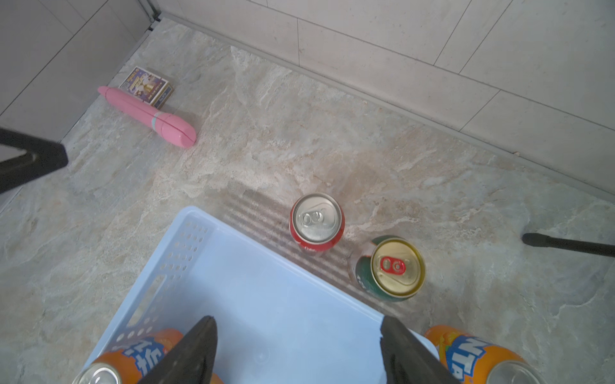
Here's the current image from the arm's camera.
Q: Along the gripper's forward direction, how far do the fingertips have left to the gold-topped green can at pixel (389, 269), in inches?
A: 4.2 inches
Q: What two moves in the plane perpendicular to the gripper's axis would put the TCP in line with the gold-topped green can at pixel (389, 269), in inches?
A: right: 3.6 inches / down: 2.6 inches
